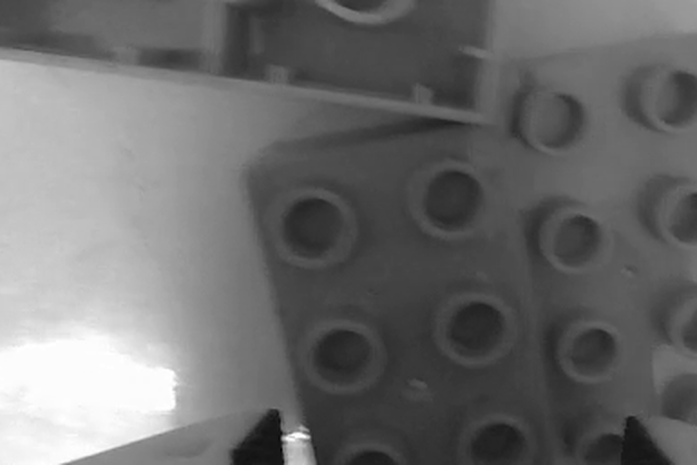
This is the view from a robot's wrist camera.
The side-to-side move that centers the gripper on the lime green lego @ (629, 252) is 2.4 centimetres right.
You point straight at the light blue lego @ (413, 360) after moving 0.5 centimetres left and 1.5 centimetres up.
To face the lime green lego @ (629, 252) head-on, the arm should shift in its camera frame up.
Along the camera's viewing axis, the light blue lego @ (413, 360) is 8.7 centimetres out.
